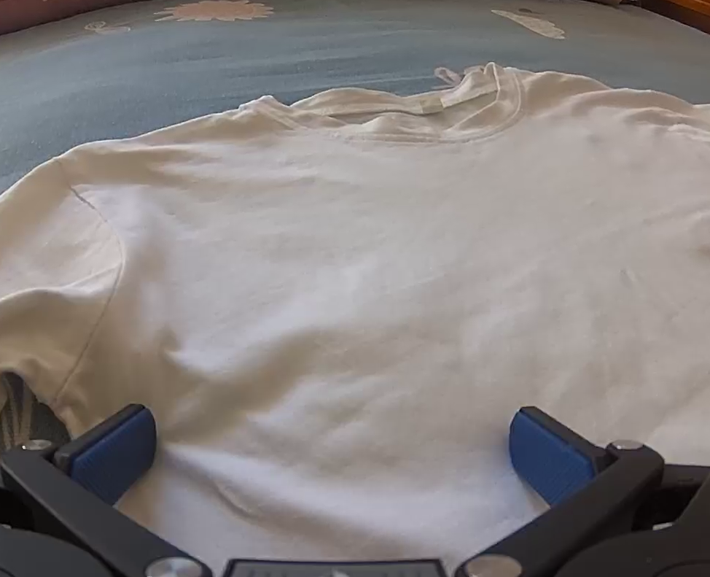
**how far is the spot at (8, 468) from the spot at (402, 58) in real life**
42.7 cm.

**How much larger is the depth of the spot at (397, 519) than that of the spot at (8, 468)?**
4.7 cm.

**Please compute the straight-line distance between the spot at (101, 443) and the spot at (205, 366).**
5.5 cm.

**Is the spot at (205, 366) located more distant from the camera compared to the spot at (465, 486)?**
Yep.

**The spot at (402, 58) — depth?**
42.6 cm.

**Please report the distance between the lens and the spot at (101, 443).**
10.5 cm.

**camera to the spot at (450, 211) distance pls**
24.3 cm.

